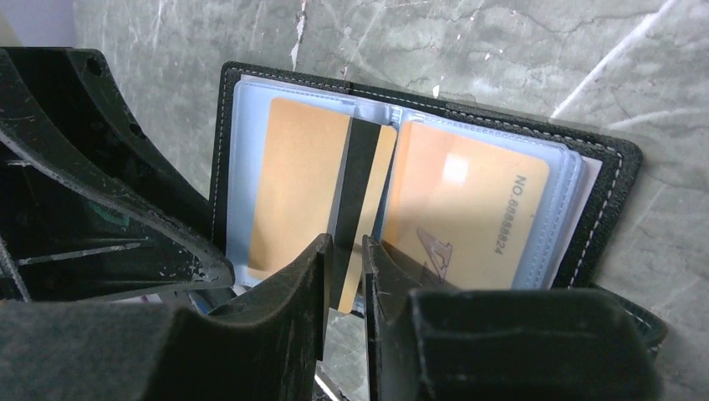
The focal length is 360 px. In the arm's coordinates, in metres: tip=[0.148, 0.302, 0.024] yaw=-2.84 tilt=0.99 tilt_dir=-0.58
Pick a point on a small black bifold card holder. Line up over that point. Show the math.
Small black bifold card holder: pixel (619, 154)
Going straight down, the gripper lands at: (350, 243)
Gap right in the image ≈ 0.087 m
Gap up in the image ≈ 0.040 m
Image right, in the arm's axes = (cos(yaw), sin(yaw)) = (cos(-2.84), sin(-2.84)) = (-0.955, -0.297)
Image up, in the arm's axes = (-sin(yaw), cos(yaw)) = (0.297, -0.955)
Move = gap right * image right + gap up * image up = 0.087 * (-0.955, -0.297) + 0.040 * (0.297, -0.955) = (-0.071, -0.064) m
Target = tip + move = (0.148, 0.302) + (-0.071, -0.064) = (0.077, 0.238) m
Length of the move = sqrt((-0.071)^2 + (-0.064)^2) = 0.096 m
Lined up before the move (within 0.02 m)? 0.096 >= 0.02, so no
